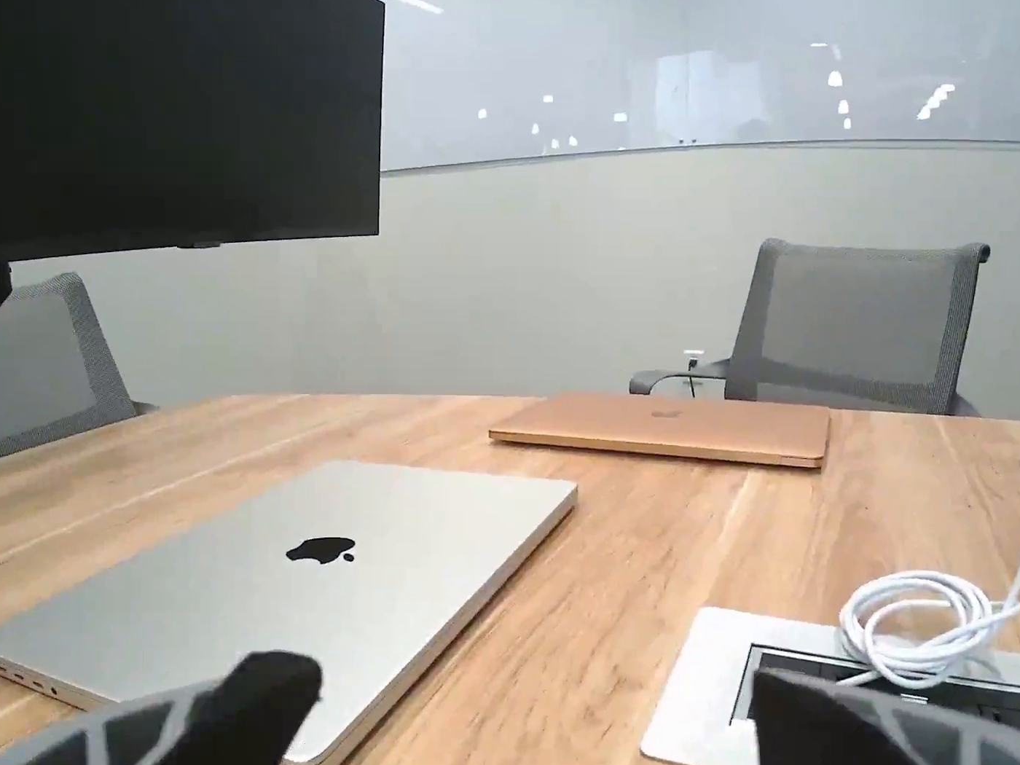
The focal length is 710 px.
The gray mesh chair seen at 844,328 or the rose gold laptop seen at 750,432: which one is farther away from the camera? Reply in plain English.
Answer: The gray mesh chair is deeper.
